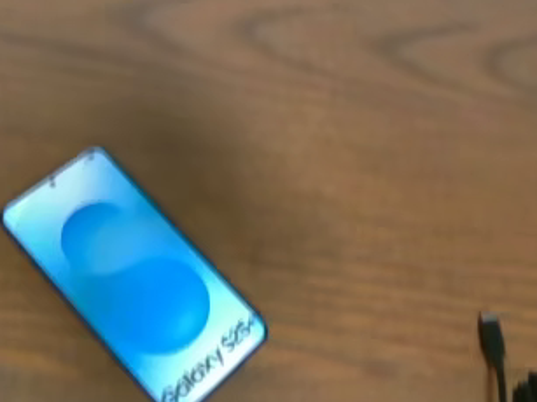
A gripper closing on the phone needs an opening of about 7.2 centimetres.
